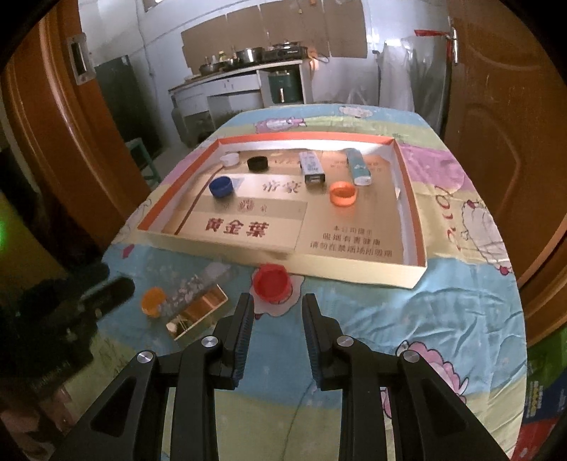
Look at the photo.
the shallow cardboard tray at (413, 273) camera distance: 14.1 cm
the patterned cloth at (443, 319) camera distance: 13.3 cm
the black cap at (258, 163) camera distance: 29.0 cm
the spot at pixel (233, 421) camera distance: 11.4 cm
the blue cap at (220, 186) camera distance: 26.6 cm
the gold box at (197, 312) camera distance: 16.2 cm
